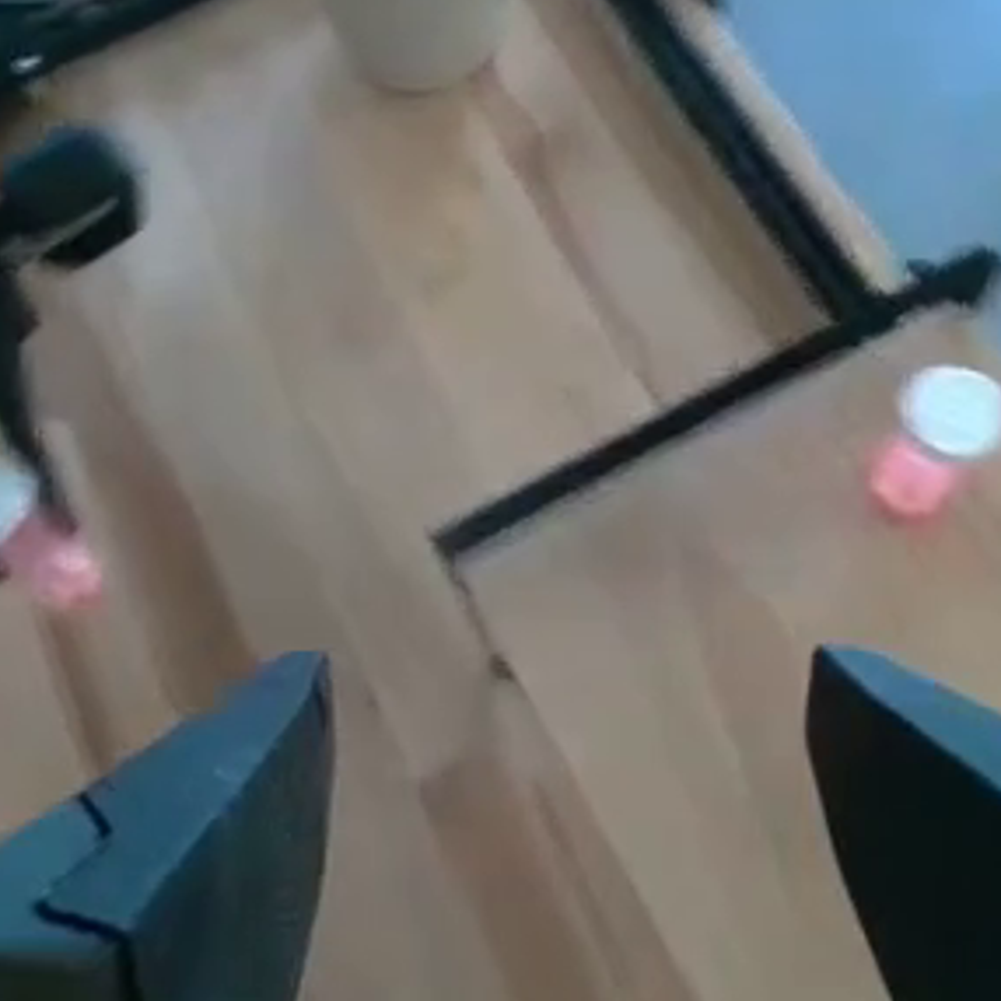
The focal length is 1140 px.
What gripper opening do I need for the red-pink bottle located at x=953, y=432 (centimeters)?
around 2.4 cm
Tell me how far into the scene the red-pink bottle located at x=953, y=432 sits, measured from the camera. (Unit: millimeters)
around 309 mm
